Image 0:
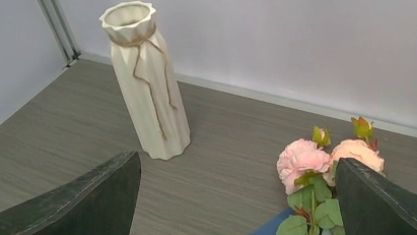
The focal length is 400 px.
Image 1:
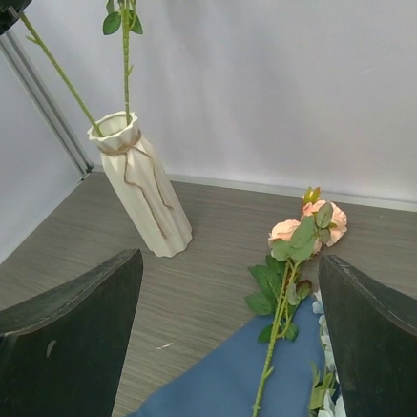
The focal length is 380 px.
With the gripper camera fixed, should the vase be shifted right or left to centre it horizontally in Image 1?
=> right
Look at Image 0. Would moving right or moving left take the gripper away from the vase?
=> right
